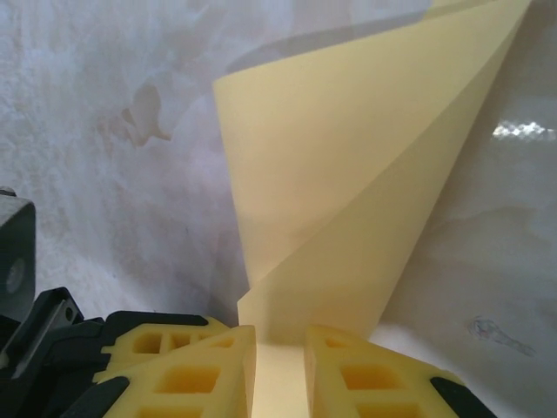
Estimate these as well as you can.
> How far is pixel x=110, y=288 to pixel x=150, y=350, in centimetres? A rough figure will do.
around 14 centimetres
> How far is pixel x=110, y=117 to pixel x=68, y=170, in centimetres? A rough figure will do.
around 9 centimetres
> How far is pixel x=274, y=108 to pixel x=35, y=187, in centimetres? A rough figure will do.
around 32 centimetres
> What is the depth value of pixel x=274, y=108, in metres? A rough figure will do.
around 0.10 metres
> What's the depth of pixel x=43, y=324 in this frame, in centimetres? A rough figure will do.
around 14 centimetres
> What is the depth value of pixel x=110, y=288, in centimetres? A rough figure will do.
around 25 centimetres
